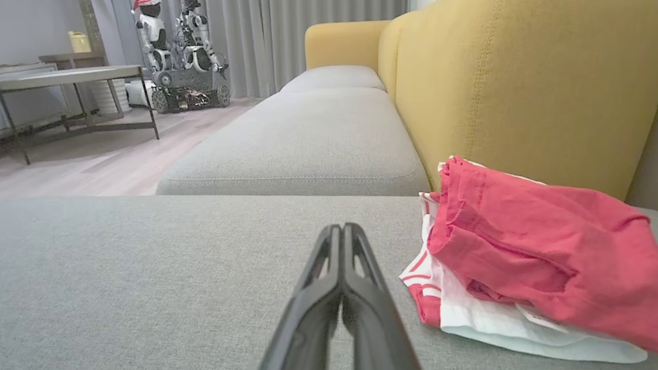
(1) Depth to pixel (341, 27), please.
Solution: 282.2 cm from the camera.
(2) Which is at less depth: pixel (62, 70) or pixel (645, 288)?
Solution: Pixel (645, 288) is nearer.
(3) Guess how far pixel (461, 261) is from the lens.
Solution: Somewhere near 23.4 cm.
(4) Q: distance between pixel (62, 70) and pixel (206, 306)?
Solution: Around 318.4 cm.
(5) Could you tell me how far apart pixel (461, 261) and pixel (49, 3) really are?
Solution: The distance is about 380.0 cm.
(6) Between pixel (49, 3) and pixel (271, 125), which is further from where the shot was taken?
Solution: It's pixel (49, 3).
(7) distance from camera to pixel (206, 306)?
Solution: Approximately 26.6 cm.
